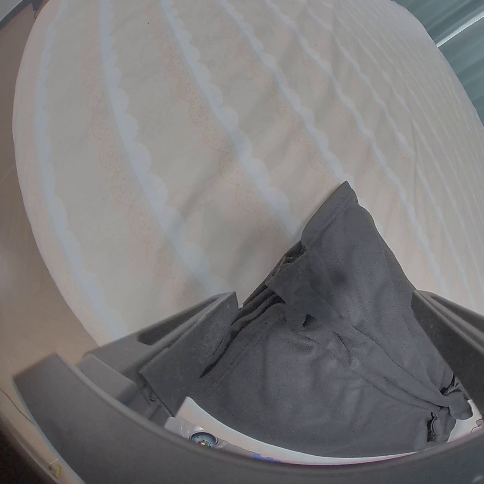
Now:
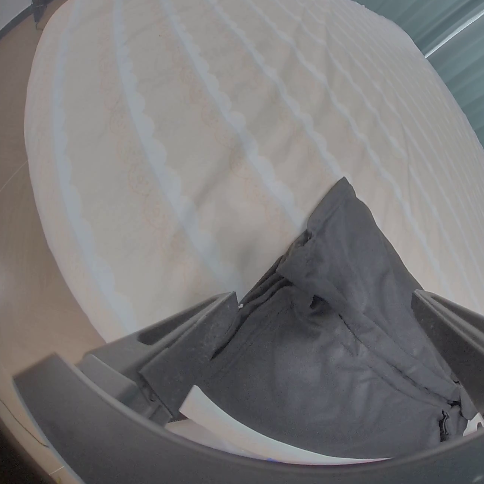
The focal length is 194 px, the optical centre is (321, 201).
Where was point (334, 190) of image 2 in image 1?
[334, 197]
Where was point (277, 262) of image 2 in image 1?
[269, 276]
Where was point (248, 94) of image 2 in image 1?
[242, 86]
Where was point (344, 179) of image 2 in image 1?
[345, 183]
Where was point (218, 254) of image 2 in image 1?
[207, 268]
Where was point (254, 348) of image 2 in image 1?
[245, 362]
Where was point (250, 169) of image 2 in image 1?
[242, 174]
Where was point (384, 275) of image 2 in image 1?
[382, 286]
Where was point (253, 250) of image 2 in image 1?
[244, 263]
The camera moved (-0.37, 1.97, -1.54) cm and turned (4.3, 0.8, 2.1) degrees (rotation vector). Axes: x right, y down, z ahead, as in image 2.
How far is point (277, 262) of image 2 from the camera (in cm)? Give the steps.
In image 1: (269, 276)
Lens distortion: small
Corrected for the turn = (269, 276) rotated by (-4.3, -0.8, -2.1) degrees = (267, 296)
Parallax in y = 296 - 262 = 34 px
Pixels from centre = 296 - 201 = 95 px
Depth = (focal length * move down - pixels from centre * move ahead) / parallax = (194 * 1.97 - 95 * (-1.54)) / 34 = (382.18 - (-146.3)) / 34 = 528.48 / 34 = 15.5 cm
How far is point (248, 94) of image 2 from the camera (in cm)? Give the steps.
In image 1: (242, 86)
Lens distortion: too large to triangulate
Depth by eye: about 18.6 cm
